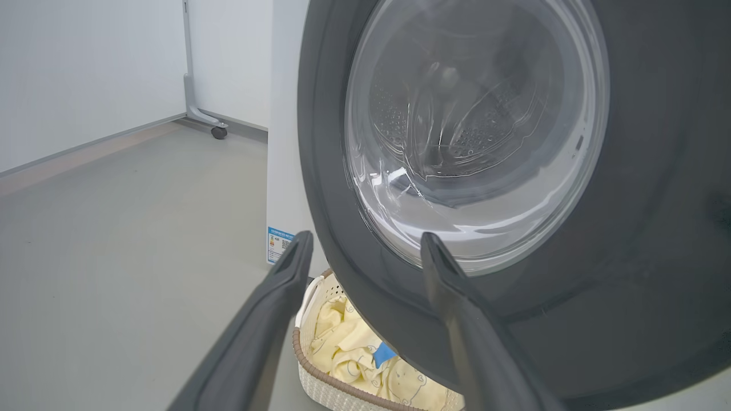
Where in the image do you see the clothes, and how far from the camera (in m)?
(348,359), 0.439 m

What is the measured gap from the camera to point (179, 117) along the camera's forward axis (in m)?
1.143

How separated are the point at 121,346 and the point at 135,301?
3.74 inches

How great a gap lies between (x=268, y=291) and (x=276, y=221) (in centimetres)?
52.8

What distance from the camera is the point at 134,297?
553 mm

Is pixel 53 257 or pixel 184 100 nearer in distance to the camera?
pixel 53 257

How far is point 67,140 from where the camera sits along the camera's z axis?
78.9cm

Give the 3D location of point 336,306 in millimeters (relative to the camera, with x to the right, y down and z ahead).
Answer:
(-58, 211, 554)

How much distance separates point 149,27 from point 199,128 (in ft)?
1.362

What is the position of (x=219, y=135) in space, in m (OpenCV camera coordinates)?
(-0.611, -0.270, 1.167)

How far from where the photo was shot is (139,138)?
1050mm

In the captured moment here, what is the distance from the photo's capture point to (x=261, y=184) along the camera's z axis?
967 mm

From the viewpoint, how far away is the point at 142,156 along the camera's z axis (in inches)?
38.47

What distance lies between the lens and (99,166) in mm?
883

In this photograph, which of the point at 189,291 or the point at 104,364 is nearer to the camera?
the point at 104,364

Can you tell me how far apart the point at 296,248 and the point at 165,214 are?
850 mm

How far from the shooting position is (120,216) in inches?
28.51
